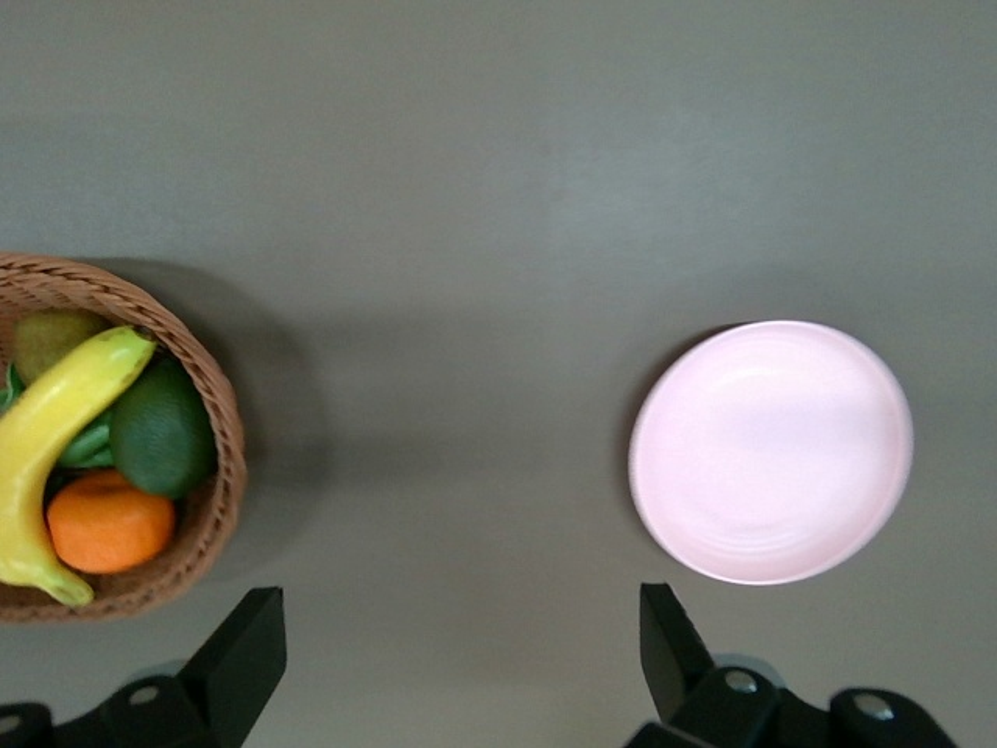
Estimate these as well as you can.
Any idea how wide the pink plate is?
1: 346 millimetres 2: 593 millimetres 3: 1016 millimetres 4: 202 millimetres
4: 202 millimetres
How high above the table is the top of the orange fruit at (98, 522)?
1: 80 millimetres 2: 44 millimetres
1: 80 millimetres
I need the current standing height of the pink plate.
20 millimetres
